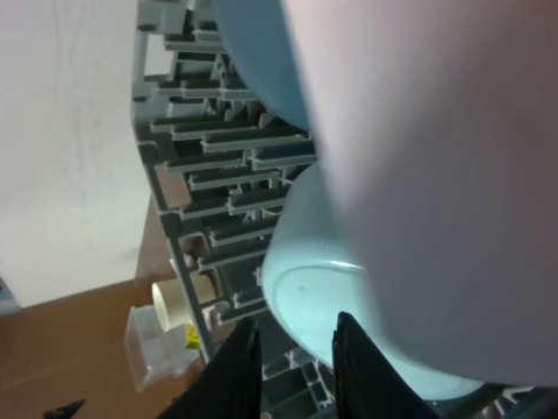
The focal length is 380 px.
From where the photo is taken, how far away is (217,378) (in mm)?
66

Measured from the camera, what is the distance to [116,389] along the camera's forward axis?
1.232 m

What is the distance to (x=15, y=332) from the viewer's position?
1.208 meters

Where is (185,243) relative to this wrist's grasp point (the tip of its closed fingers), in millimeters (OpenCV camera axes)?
(-105, 3, 322)

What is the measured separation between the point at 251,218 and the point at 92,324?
3.737 feet

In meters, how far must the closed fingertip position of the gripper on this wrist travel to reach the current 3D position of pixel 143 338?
0.720

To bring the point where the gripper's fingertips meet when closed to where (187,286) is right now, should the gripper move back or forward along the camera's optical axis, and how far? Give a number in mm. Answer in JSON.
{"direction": "forward", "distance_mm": 294}

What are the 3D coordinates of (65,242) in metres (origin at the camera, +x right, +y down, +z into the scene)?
(-0.539, 0.084, 0.965)

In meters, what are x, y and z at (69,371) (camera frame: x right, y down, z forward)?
(-0.666, 0.516, 1.210)

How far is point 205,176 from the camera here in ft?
1.073

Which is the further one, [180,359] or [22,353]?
[22,353]

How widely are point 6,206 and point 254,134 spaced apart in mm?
677

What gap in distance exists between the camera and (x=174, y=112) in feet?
1.510

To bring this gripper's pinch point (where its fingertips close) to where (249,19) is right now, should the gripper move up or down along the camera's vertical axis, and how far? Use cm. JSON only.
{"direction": "up", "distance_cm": 12.9}

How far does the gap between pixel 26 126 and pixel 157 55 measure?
0.309 metres

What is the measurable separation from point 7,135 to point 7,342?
90.3 centimetres

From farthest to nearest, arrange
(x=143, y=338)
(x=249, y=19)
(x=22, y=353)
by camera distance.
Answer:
(x=22, y=353) → (x=143, y=338) → (x=249, y=19)

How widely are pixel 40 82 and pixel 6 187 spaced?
0.279 m

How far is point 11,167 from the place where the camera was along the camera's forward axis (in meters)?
0.655

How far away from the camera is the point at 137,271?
4.210ft

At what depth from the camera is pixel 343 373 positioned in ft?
0.225

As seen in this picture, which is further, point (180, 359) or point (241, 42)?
point (180, 359)

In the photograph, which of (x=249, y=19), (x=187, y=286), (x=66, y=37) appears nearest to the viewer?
(x=249, y=19)

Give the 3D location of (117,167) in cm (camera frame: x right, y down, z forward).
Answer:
(-32.2, -8.5, 76.4)

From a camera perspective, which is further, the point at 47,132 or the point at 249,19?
the point at 47,132

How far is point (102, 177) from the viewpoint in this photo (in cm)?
77.9

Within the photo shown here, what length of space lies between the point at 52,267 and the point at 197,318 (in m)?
0.885
